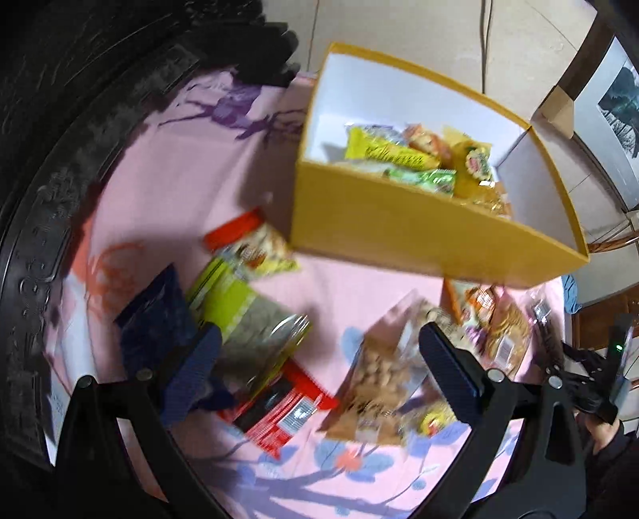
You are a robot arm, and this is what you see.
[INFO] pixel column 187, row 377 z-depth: 7.3 cm
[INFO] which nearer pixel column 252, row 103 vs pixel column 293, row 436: pixel column 293, row 436
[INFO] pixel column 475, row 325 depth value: 20.5 cm
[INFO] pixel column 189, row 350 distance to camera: 8.1 cm
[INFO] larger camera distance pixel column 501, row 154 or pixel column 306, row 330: pixel column 501, row 154
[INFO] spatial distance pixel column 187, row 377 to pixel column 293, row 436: 12.2 cm
